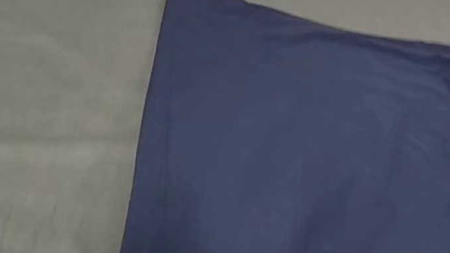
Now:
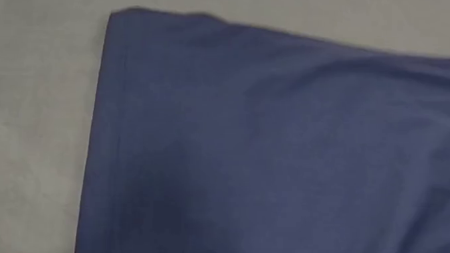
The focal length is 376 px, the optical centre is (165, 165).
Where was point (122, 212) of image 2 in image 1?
[179, 113]
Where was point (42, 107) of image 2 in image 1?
[115, 54]
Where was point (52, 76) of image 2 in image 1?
[120, 37]
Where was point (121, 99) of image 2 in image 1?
[174, 53]
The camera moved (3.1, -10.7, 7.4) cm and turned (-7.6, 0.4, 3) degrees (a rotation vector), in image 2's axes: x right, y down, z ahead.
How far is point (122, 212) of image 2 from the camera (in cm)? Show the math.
Same point in image 1: (179, 113)
Lens distortion: small
Corrected for the turn = (179, 113) rotated by (7.6, -0.4, -3) degrees = (173, 60)
Shift in y = 60 − 212 = -152 px
Pixels from centre = 60 − 165 = -105 px
Depth = (focal length × move down − pixels from centre × move ahead) / shift = (376 × (-10.7) − (-105) × 7.4) / (-152) = (-4023.2 − (-777)) / (-152) = -3246.2 / (-152) = 21.4 cm
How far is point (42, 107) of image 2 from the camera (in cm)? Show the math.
Same point in image 1: (115, 54)
Lens distortion: too large to triangulate
Depth by eye ≈ 25.7 cm
